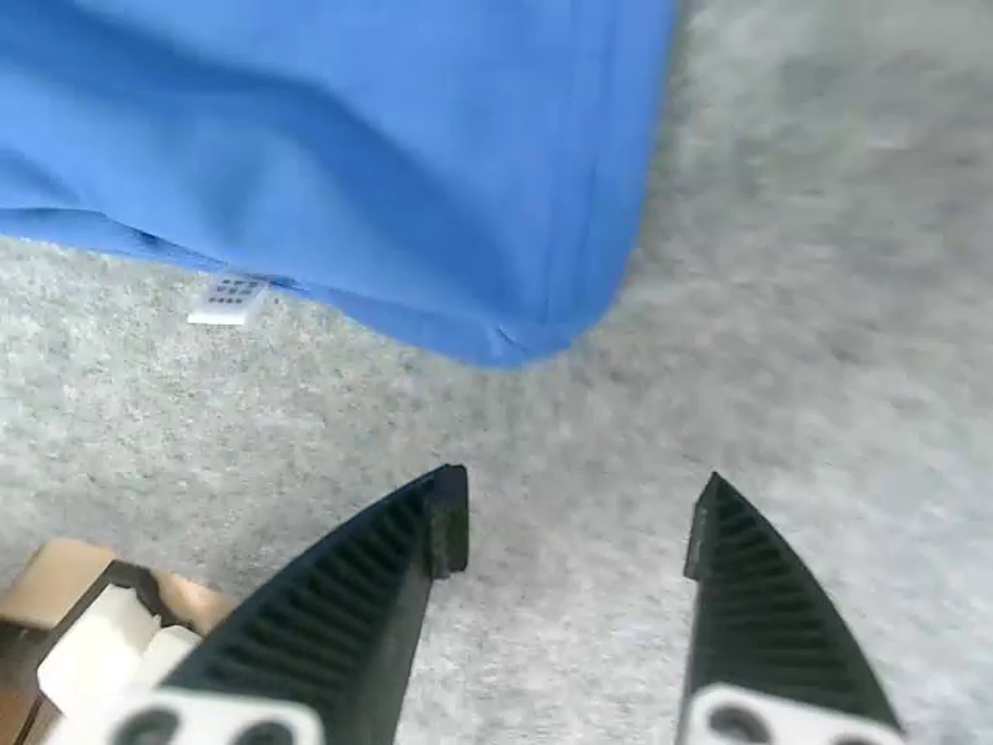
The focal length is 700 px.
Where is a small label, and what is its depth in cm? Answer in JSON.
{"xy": [230, 295], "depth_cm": 18.3}
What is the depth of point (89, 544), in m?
0.245
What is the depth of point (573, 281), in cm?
16.9
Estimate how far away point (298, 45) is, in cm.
15.0
